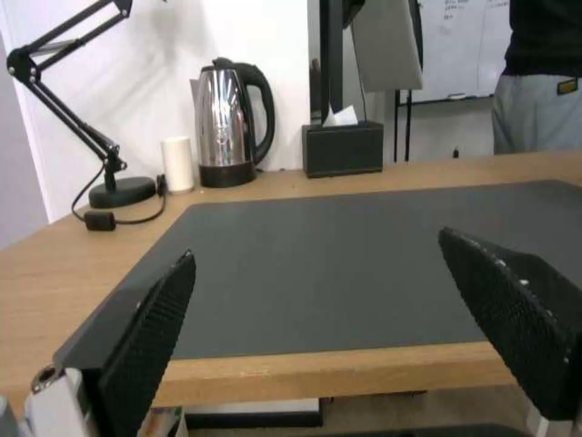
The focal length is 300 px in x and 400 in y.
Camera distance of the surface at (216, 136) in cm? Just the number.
67.5
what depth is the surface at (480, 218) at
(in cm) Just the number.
44.1
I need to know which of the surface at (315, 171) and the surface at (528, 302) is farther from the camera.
surface at (315, 171)
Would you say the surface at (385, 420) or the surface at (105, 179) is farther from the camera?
surface at (385, 420)
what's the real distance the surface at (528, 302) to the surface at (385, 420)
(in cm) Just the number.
119.0
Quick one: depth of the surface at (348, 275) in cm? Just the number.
32.7
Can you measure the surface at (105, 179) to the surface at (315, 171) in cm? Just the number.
47.2
